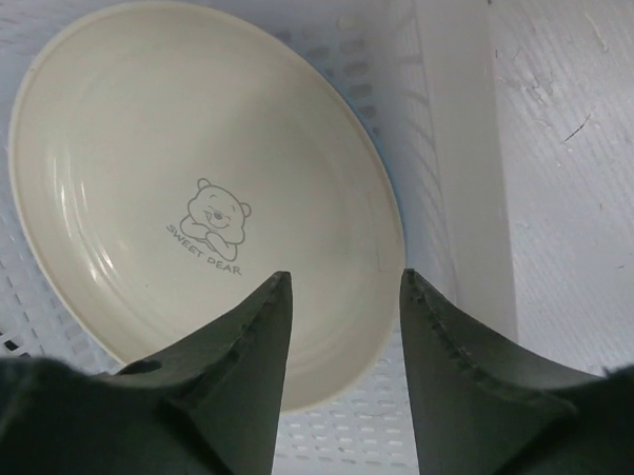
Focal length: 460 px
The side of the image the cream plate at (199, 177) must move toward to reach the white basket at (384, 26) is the right.
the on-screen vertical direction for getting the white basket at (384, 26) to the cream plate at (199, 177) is down
